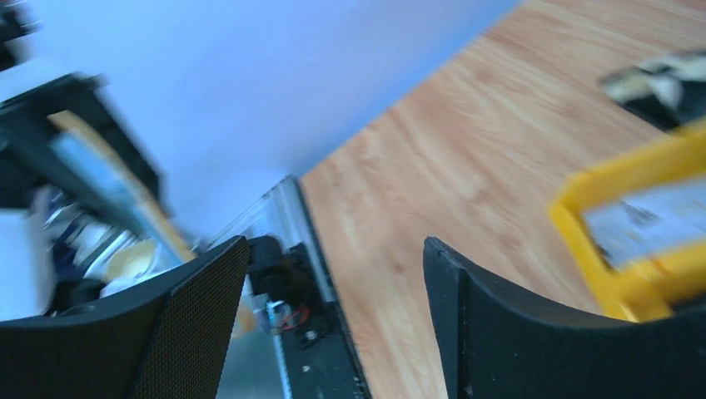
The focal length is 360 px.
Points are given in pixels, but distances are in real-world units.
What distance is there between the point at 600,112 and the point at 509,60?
0.204m

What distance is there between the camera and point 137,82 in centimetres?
62.7

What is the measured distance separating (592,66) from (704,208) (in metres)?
0.273

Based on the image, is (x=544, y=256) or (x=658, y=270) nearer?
(x=658, y=270)

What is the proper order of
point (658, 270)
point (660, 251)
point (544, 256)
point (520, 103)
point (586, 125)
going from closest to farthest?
point (658, 270), point (660, 251), point (544, 256), point (586, 125), point (520, 103)

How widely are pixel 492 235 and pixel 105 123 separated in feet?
1.536

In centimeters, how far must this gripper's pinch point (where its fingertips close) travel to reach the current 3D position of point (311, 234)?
57.1

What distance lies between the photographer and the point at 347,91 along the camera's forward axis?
2.492 ft

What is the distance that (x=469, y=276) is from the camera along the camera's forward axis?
0.099m

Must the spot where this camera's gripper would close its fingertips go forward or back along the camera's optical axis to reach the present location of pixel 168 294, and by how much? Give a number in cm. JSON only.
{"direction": "back", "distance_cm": 6.4}

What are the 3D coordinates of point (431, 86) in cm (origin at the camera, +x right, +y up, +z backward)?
(16.8, 22.8, -73.1)

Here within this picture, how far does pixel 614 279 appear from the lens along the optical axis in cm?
35.0

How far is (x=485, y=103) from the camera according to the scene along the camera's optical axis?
62.8cm

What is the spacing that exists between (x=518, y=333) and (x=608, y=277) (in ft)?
1.240

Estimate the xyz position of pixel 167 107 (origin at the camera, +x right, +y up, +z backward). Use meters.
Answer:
(-0.343, 0.169, -0.671)

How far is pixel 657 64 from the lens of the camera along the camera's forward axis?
466 millimetres

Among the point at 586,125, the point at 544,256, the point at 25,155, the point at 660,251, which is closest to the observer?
the point at 25,155

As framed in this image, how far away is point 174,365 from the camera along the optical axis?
88mm

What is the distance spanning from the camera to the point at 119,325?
67mm

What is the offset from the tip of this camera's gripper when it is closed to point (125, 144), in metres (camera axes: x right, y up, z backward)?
(-0.173, 0.062, -0.134)

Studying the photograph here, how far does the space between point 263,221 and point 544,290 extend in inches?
23.32

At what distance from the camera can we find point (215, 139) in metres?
0.741

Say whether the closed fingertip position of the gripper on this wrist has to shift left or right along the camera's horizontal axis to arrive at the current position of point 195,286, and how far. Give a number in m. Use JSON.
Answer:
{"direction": "left", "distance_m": 0.037}

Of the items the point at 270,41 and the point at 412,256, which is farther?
the point at 270,41

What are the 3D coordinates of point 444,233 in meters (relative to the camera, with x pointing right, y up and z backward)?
(0.146, -0.055, -0.549)

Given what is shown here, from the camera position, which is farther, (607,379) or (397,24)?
(397,24)

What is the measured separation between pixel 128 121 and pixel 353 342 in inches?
22.37
